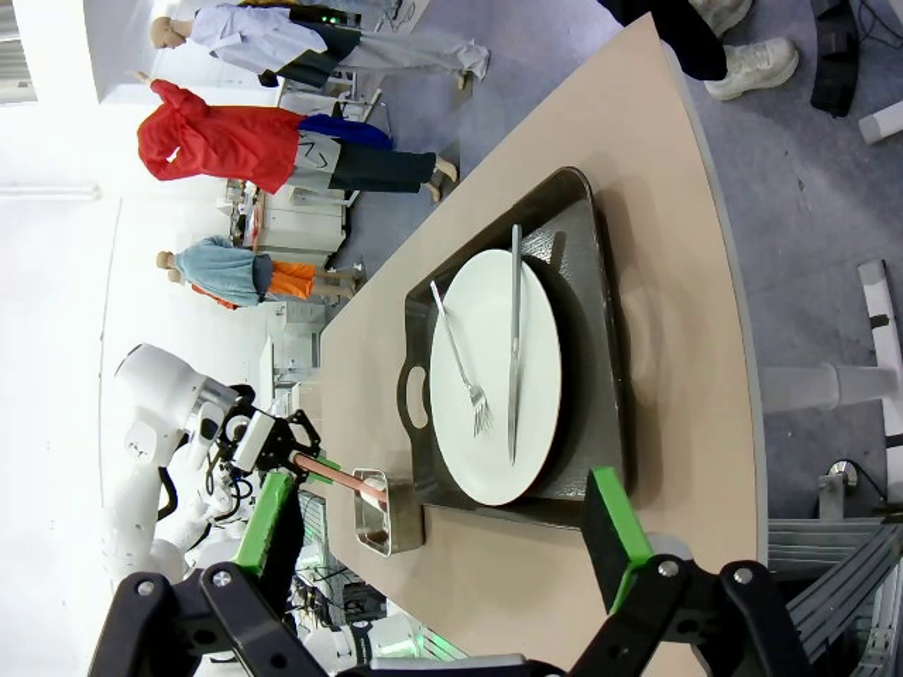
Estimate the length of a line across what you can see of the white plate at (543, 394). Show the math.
True size ≈ 25.5 cm
Edges: (495, 250), (495, 504)
Apparent size = 504 - 250 = 254 px
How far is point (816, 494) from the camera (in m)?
0.909
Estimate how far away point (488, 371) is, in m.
0.533
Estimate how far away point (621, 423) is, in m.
0.345
